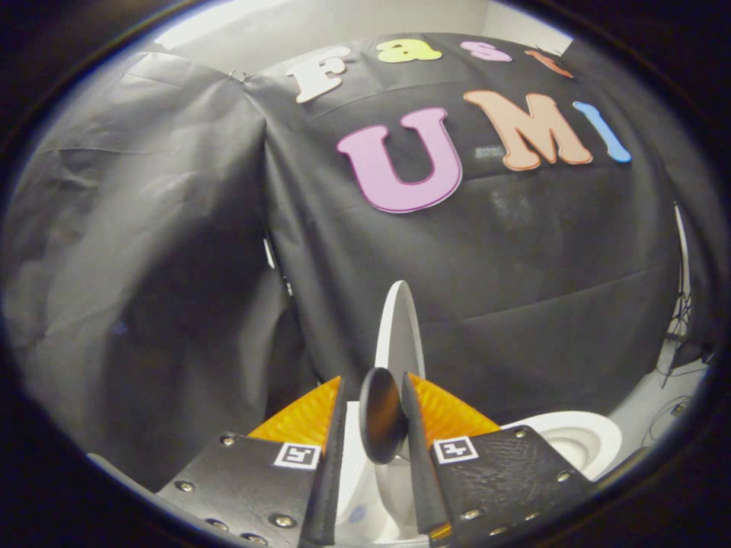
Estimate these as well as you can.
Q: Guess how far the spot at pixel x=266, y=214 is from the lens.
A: That's 62.5 cm.
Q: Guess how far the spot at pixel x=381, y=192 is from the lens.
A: That's 59.9 cm.
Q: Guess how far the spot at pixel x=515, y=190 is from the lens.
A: That's 49.6 cm.
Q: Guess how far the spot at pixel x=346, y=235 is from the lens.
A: That's 63.0 cm.
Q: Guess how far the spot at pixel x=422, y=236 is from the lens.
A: That's 57.3 cm.
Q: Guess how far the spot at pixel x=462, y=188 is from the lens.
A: That's 53.6 cm.
